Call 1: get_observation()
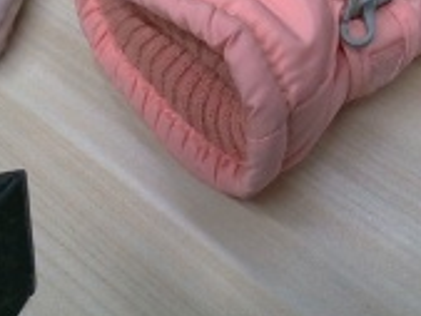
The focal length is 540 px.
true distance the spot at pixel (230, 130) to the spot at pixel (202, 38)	2.9 cm.
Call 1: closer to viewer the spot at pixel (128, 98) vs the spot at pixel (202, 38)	The spot at pixel (202, 38).
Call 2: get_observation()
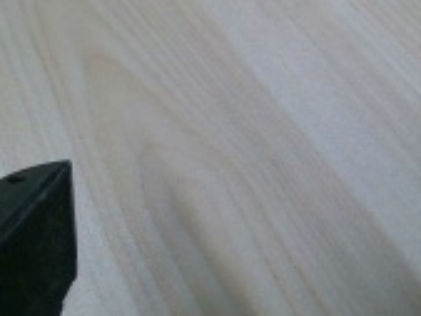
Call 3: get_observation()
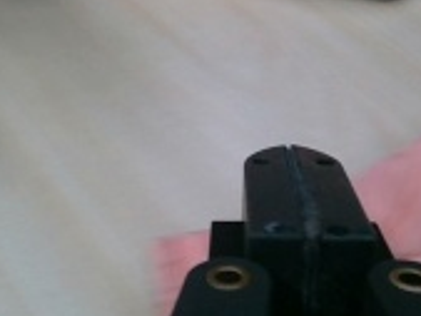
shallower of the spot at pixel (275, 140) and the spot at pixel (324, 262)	The spot at pixel (324, 262).
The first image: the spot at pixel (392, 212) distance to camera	14.1 cm.
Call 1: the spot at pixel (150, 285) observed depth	13.9 cm.
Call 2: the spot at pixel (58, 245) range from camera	9.1 cm.
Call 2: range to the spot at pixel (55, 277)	9.1 cm.
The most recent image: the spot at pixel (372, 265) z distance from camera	7.6 cm.
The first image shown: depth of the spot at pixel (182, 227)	14.6 cm.
